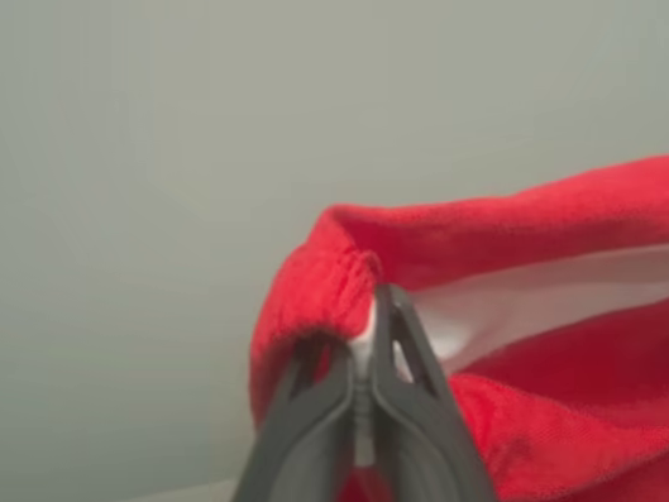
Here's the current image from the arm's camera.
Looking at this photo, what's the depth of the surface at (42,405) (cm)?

62.4 cm or so.

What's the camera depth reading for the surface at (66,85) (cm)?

Roughly 53.6 cm from the viewpoint.

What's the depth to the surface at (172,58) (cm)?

About 54.5 cm from the camera.

